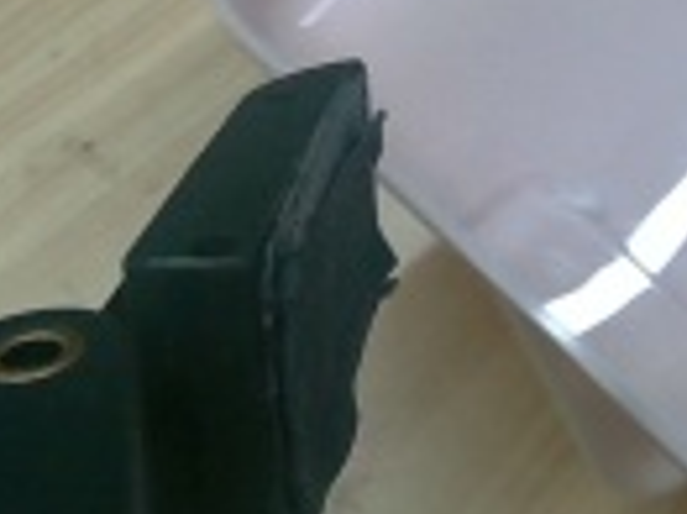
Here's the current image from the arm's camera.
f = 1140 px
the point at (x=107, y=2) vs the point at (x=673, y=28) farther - the point at (x=107, y=2)
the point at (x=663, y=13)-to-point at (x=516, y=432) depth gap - 53 millimetres
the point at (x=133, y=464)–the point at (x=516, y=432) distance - 208 millimetres
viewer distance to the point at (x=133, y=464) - 69 millimetres
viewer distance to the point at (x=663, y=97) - 208 millimetres
